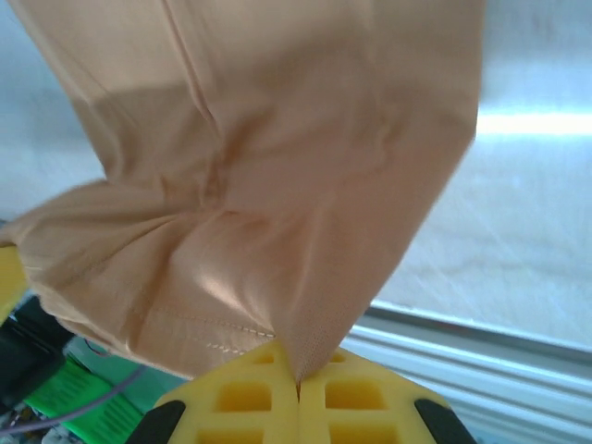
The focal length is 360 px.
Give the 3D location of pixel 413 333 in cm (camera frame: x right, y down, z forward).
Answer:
(7.5, 6.7, 22.2)

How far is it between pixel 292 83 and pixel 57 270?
0.13 metres

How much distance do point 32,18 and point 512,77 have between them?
222 mm

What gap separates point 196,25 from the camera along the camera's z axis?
14.9 cm

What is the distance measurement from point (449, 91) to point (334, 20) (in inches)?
1.83

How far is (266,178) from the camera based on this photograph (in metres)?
0.17

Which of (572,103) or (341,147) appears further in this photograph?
(341,147)

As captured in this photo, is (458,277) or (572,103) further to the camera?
(458,277)

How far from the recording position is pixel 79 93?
204mm

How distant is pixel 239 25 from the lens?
0.14 m

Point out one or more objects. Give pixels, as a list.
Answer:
- stitched hem (214,330)

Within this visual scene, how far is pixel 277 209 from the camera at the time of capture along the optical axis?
0.16 metres

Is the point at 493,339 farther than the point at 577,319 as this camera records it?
Yes

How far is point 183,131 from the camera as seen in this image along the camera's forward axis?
0.19m

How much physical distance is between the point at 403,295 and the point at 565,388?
0.10 meters

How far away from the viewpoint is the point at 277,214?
16.3cm

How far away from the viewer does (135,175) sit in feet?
0.69

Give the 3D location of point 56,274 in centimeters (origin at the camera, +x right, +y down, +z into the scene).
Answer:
(-10.6, 2.3, 16.3)
